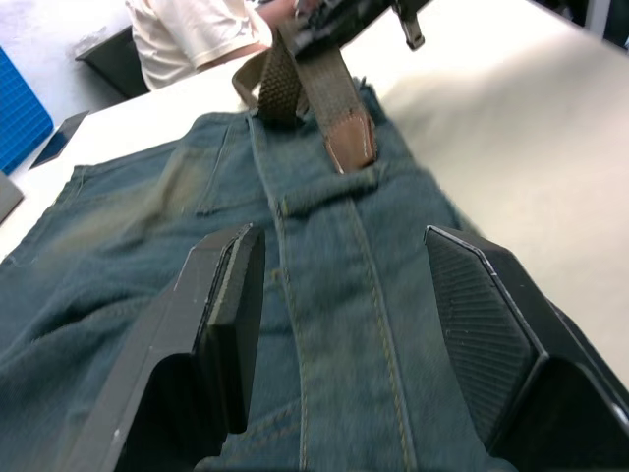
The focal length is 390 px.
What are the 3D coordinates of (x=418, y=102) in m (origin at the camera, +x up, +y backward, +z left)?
(0.110, -0.322, -0.088)

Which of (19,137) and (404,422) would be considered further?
(19,137)

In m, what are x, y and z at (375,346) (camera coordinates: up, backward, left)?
(-0.048, -0.164, -0.026)

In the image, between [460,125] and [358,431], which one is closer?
[358,431]

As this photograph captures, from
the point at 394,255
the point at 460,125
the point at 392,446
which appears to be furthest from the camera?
the point at 460,125

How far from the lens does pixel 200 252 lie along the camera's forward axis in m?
0.073

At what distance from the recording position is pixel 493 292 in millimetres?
66

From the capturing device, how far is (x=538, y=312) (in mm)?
61

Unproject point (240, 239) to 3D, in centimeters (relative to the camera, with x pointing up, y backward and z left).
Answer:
(-0.1, -7.7, 1.5)

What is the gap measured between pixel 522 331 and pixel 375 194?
0.520 feet

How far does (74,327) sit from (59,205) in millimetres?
235

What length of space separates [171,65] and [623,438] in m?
1.039

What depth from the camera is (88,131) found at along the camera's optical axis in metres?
0.584

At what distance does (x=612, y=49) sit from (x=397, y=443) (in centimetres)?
33.4

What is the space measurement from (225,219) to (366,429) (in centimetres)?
17.4

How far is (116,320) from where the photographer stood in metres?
0.219

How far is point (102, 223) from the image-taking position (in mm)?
339

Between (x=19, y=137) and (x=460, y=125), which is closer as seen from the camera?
(x=460, y=125)

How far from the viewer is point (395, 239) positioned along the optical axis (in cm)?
19.4

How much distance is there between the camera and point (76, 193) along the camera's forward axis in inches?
15.87

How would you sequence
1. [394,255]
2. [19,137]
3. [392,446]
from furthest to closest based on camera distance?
[19,137], [394,255], [392,446]

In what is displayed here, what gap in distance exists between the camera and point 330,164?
0.262 metres

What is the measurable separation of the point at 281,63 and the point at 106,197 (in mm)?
220
